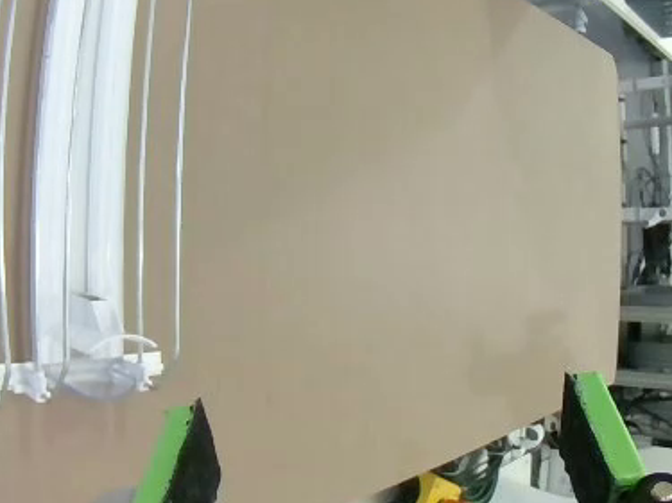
How much further away from here is point (x=371, y=471) than the dispenser @ (x=20, y=104)? Tell me briefly.
=> The depth of point (x=371, y=471) exceeds that of the dispenser @ (x=20, y=104) by 25.2 cm.
Along the viewing direction, how far away is point (x=594, y=333)? Tell me briefly.
=> Looking through the camera, point (x=594, y=333) is about 100.7 cm away.
What's the camera's distance to point (x=352, y=61)? Tell me briefly.
=> Point (x=352, y=61) lies at roughly 59.2 cm from the camera.
Determine whether point (x=17, y=364) is positioned at a distance of less than 30 cm from the camera. Write 1 for yes and 0 for no.
=> 0
Which of the two, point (x=545, y=113) or point (x=660, y=255), is further from the camera? Tell me briefly.
=> Depth comparison of point (x=545, y=113) and point (x=660, y=255): the farther is point (x=660, y=255).
What's the distance from my viewpoint to point (x=371, y=469)? Tell me briefly.
=> Point (x=371, y=469) has a depth from the camera of 62.7 cm.
